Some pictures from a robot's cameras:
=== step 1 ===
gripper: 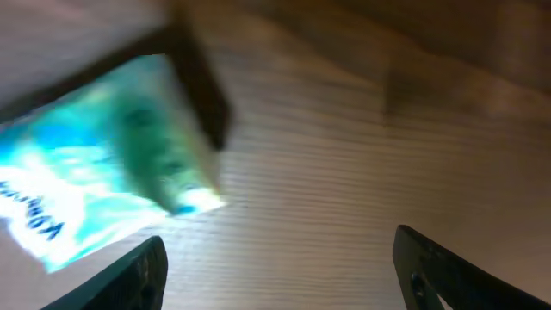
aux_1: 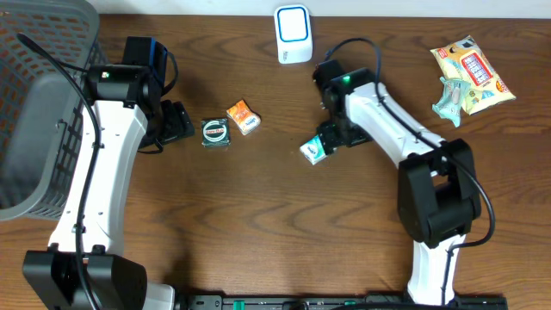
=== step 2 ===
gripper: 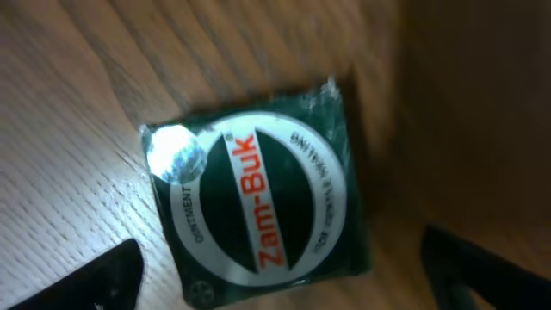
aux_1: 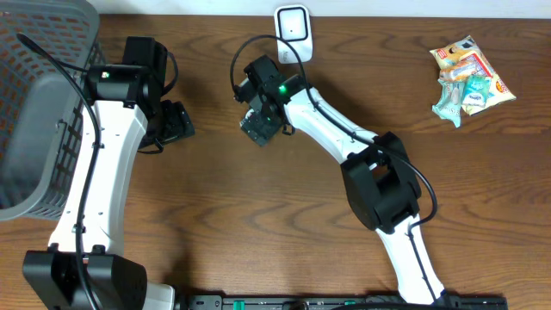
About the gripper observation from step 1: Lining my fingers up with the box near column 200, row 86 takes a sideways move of 2.8 cm left.
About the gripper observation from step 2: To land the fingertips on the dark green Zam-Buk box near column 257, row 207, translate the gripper 0.4 cm left, 2.0 cm up and 0.0 cm back.
